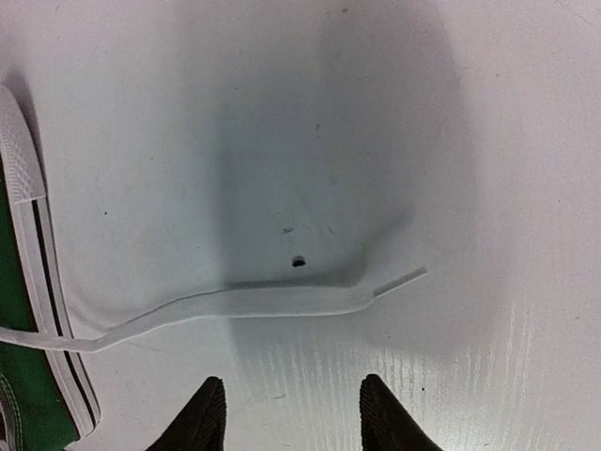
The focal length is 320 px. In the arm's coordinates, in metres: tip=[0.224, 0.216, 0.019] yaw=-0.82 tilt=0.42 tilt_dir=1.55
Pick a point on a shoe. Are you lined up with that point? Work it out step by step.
Shoe: pixel (49, 404)
Going straight down, the gripper lands at: (319, 350)
Error right in the picture ≈ -0.165 m
Error up in the picture ≈ -0.069 m
Picture right, in the arm's axes = (cos(yaw), sin(yaw)) = (cos(-0.82), sin(-0.82)) = (0.682, -0.731)
Picture up, in the arm's axes = (-sin(yaw), cos(yaw)) = (0.731, 0.682)
Move = error right × picture right + error up × picture up = -0.165 × (0.682, -0.731) + (-0.069) × (0.731, 0.682) = (-0.163, 0.074) m
Target = tip + move = (0.224, 0.216) + (-0.163, 0.074) = (0.061, 0.290) m
Length of the move = √((-0.163)² + 0.074²) = 0.179 m
Lined up (within 0.02 m)? 0.179 ≥ 0.02, so no
